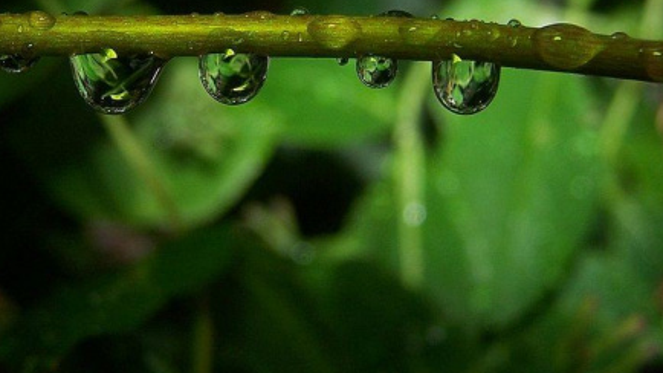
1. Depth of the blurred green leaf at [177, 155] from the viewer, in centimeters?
roughly 11.4cm
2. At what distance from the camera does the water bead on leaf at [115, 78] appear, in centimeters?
roughly 6.6cm
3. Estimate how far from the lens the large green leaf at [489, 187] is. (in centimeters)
roughly 11.0cm
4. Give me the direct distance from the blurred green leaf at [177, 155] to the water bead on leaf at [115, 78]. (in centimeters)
roughly 4.8cm
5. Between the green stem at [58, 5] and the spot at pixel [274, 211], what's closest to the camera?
the green stem at [58, 5]
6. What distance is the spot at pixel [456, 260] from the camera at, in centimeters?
roughly 11.0cm
